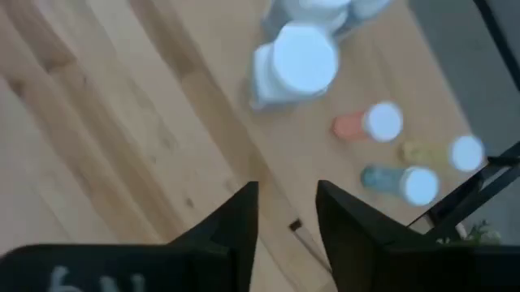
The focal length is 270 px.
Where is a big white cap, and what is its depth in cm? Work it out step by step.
Location: (305, 57)
Endpoints: (305, 23), (305, 95)
Apparent span = 95 - 23 = 72 px
Physical span ≈ 3.9 cm
Depth = focal length · physical span / apparent span = 270 · 3.9 / 72 = 14.6 cm
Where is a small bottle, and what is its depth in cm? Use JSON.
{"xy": [410, 182], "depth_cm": 18.8}
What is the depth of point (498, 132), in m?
1.377
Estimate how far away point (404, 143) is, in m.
0.249
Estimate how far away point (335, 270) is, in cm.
8.4
